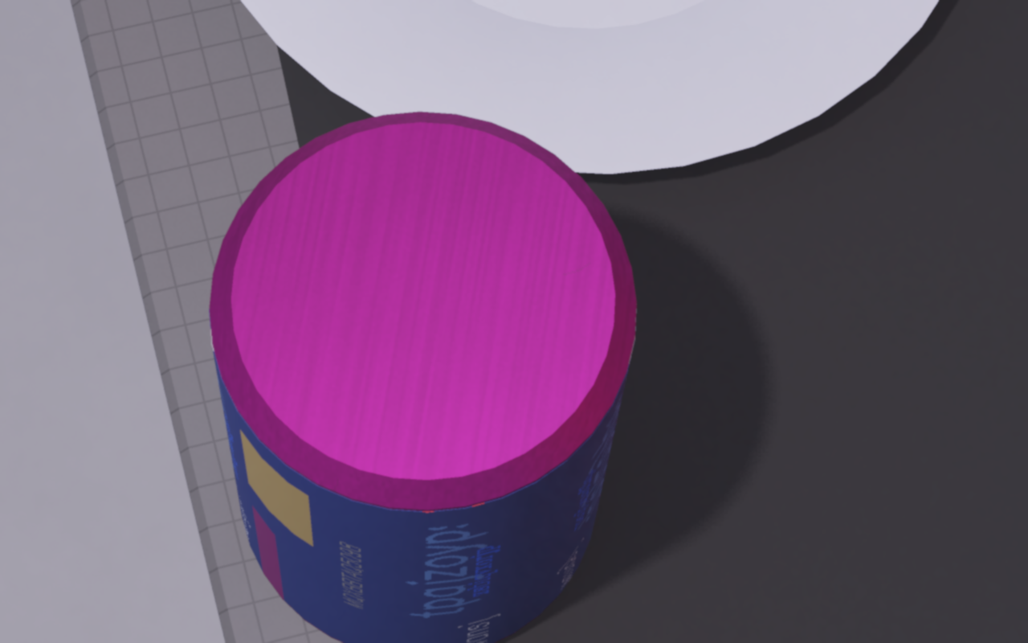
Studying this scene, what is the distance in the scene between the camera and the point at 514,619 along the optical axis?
564 mm

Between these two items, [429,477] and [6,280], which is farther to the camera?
[6,280]

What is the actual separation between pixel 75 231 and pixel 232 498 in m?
0.76

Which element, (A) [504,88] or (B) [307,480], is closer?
(B) [307,480]

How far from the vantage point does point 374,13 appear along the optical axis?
617mm

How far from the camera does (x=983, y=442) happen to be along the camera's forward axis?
0.60 m

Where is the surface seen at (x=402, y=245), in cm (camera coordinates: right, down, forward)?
(-1.9, -1.3, 49.0)

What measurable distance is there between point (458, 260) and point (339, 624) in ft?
0.34

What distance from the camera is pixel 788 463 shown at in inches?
23.43

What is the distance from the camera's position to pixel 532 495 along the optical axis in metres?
0.49

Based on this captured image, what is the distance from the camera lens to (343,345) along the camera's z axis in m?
0.48

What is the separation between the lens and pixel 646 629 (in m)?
0.58

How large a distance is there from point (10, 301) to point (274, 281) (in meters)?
0.85

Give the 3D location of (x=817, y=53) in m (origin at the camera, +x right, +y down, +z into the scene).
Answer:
(0.066, -0.058, 0.616)

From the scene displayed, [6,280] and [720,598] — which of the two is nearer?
[720,598]

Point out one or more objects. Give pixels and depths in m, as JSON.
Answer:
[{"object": "can", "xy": [421, 375], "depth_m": 0.482}]

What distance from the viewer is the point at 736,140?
606 millimetres
